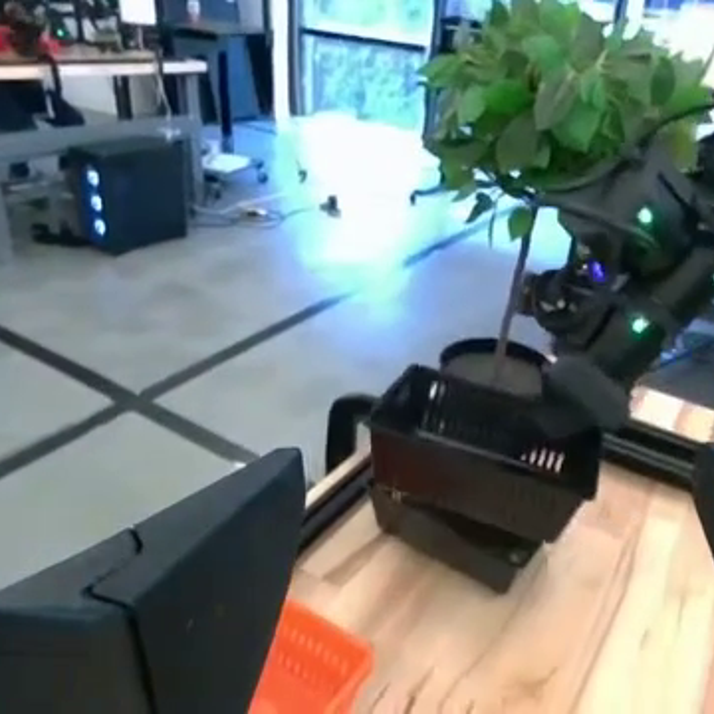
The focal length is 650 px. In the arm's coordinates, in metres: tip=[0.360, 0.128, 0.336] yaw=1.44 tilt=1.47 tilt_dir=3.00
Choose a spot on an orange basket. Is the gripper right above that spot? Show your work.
Orange basket: at (318, 667)
Going straight down, the gripper lands: below the image
Error right in the image ≈ -0.054 m
Error up in the image ≈ 0.199 m
Image right, in the arm's axes = (cos(yaw), sin(yaw)) = (cos(1.44), sin(1.44)) = (0.130, 0.991)
Image up, in the arm's axes = (-sin(yaw), cos(yaw)) = (-0.991, 0.130)
Move = error right × image right + error up × image up = -0.054 × (0.130, 0.991) + 0.199 × (-0.991, 0.130) = (-0.204, -0.028) m
New position = tip + move = (0.360, 0.128) + (-0.204, -0.028) = (0.156, 0.100) m
Distance to move = √((-0.204)² + (-0.028)²) = 0.206 m
Lined up (within 0.02 m)? 0.206 ≥ 0.02, so no
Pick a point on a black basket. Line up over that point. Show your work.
Black basket: at (484, 467)
Going straight down, the gripper lands: below the image
Error right in the image ≈ 0.046 m
Error up in the image ≈ 0.301 m
Image right, in the arm's axes = (cos(yaw), sin(yaw)) = (cos(1.44), sin(1.44)) = (0.130, 0.991)
Image up, in the arm's axes = (-sin(yaw), cos(yaw)) = (-0.991, 0.130)
Move = error right × image right + error up × image up = 0.046 × (0.130, 0.991) + 0.301 × (-0.991, 0.130) = (-0.292, 0.085) m
New position = tip + move = (0.360, 0.128) + (-0.292, 0.085) = (0.068, 0.213) m
Distance to move = √((-0.292)² + 0.085²) = 0.304 m
Lined up to begin with (within 0.02 m)? 0.304 ≥ 0.02, so no
